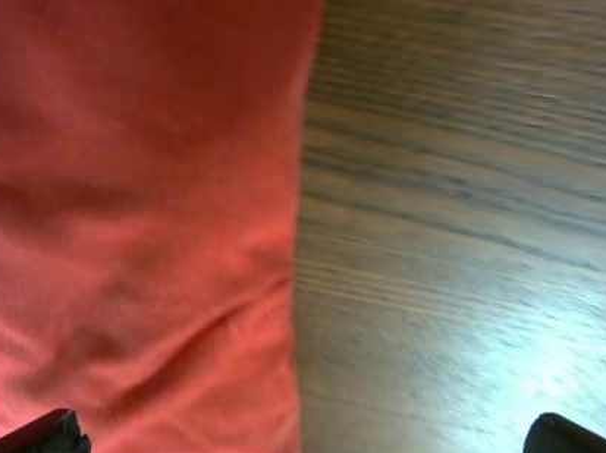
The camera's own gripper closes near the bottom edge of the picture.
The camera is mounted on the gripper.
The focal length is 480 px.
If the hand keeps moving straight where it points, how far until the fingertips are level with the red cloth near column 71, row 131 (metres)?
About 0.051 metres along the axis.
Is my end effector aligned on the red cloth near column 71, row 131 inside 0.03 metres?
No.
